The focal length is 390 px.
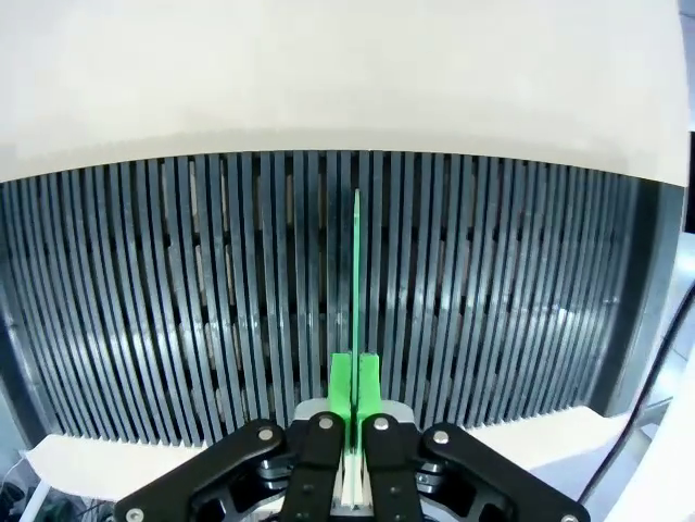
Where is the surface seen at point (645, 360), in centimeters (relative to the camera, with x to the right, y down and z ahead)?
(22.3, 6.6, 22.4)

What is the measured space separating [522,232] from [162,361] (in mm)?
223

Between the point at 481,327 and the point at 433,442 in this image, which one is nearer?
the point at 433,442

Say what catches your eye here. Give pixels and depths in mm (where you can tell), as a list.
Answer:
- slotted rack (163, 282): 190 mm
- BCB (356, 262)

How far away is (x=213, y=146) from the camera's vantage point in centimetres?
19.5

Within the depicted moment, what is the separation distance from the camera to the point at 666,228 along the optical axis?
0.641 feet

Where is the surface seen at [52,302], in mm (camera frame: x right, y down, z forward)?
(-176, 19, 184)

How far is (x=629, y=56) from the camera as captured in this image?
0.658 ft

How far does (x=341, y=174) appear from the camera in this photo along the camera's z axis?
187 millimetres

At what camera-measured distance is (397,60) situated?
19.2cm

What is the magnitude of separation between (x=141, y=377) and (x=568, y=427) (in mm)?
349

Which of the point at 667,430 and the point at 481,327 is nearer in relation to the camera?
the point at 481,327

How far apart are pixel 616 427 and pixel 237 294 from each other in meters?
0.39

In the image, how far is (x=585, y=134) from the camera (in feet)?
0.71

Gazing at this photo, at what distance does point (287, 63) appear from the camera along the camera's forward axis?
18.6cm

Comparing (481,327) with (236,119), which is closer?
(236,119)

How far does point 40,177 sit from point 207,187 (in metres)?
0.10

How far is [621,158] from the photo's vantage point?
22.4cm
